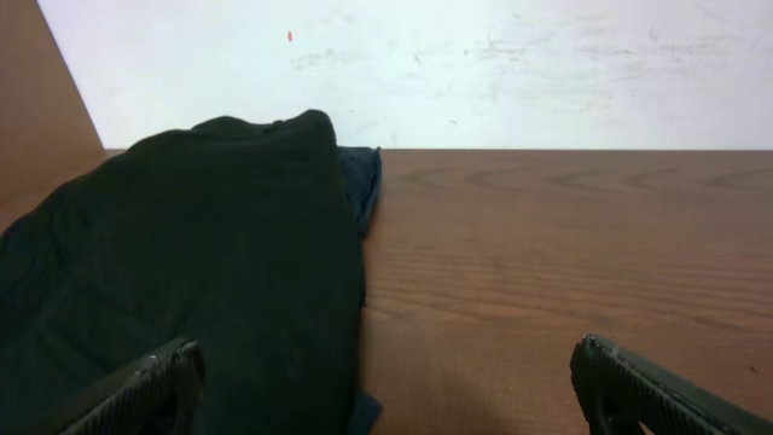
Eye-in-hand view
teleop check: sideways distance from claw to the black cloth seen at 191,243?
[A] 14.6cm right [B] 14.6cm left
[B]
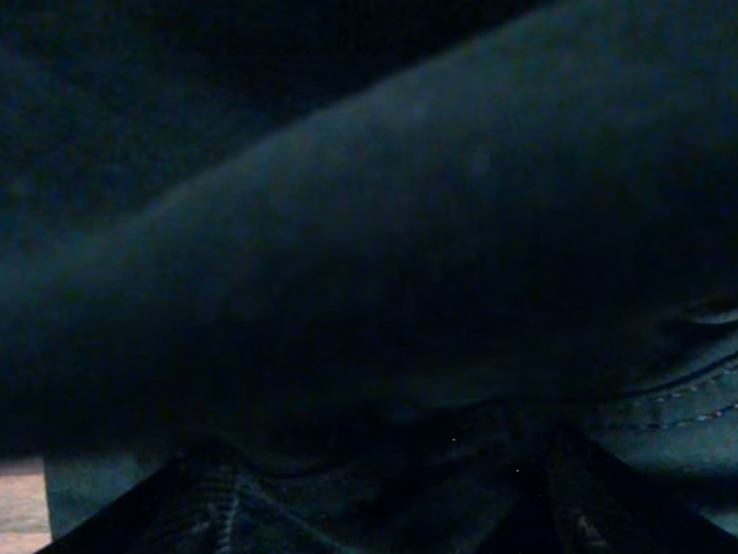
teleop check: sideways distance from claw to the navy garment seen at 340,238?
1.1cm left
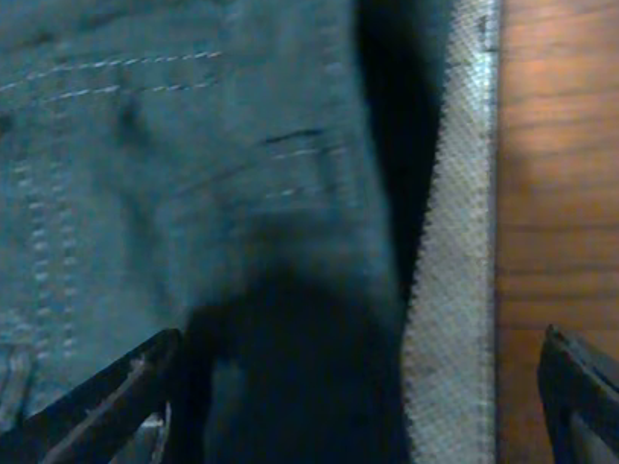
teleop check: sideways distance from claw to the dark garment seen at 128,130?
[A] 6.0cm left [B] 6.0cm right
[A]
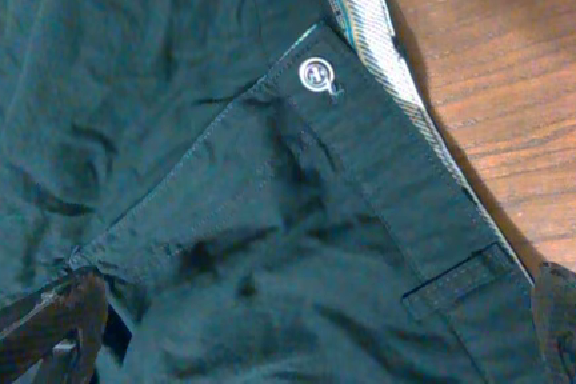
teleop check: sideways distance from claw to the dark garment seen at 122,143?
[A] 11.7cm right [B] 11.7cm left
[B]
